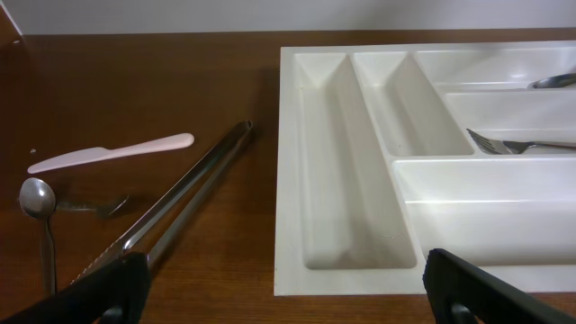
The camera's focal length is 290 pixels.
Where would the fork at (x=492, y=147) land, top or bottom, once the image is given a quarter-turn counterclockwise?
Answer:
top
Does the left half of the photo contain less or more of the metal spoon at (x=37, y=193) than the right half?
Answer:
more
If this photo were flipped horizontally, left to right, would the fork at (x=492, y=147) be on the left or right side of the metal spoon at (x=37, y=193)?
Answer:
left
